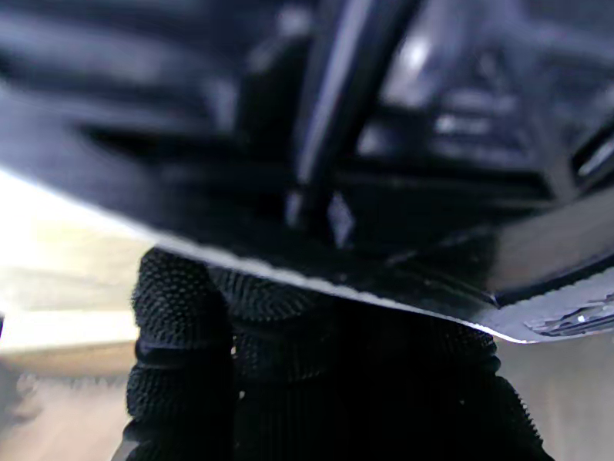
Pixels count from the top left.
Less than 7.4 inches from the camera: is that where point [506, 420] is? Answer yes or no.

yes

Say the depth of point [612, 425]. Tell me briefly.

13.7 inches, roughly.

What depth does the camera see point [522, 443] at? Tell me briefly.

Around 3.3 inches.

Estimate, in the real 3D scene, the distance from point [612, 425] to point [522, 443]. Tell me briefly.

Best guess: 15.0 inches.

